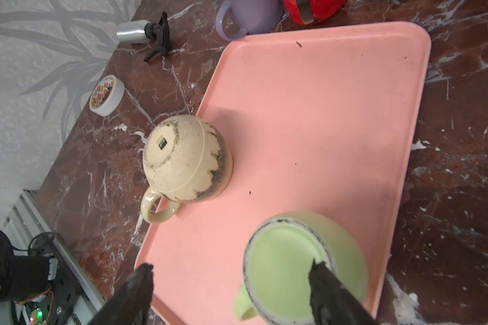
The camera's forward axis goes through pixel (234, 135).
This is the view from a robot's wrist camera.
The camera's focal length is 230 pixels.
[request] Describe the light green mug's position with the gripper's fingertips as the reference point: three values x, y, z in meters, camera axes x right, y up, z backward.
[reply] (0.043, -0.004, -0.046)
